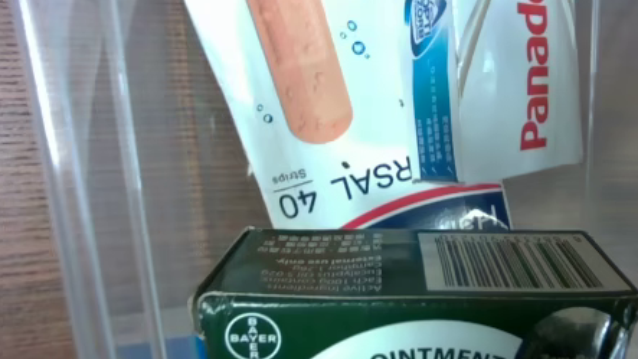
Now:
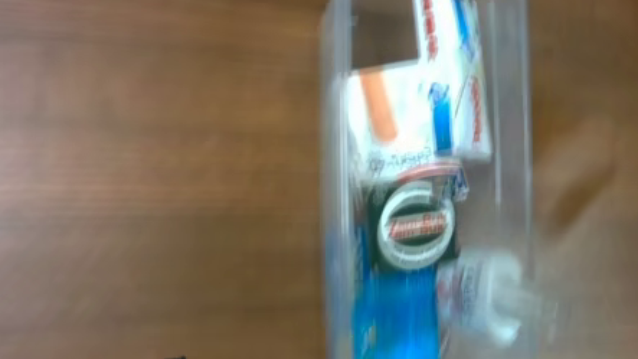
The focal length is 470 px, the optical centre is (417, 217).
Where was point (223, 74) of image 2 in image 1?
out of view
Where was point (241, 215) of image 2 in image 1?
[34, 300]
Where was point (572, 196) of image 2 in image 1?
out of view
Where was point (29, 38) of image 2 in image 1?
out of view
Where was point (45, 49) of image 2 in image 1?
out of view
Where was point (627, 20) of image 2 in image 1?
out of view
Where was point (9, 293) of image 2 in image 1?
out of view
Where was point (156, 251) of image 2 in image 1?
out of view
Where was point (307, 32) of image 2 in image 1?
out of view
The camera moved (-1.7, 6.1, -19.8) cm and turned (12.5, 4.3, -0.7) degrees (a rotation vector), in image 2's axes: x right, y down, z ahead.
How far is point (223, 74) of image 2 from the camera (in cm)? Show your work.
In image 1: out of view, so can't triangulate
Depth by eye ~ 33.6 cm
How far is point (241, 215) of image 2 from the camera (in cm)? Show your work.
In image 1: (34, 300)
Lens distortion: small
Corrected for the turn = (34, 300) rotated by (-12.5, -4.3, 0.7) degrees = (-60, 416)
Parallax in x = -60 - 241 = -301 px
Pixels from centre = -60 - 417 = -477 px
Depth = (focal length * move right - pixels from centre * move ahead) / parallax = (470 * (-1.7) - (-477) * (-19.8)) / (-301) = (-799 - 9444.6) / (-301) = -10243.6 / (-301) = 34.0 cm
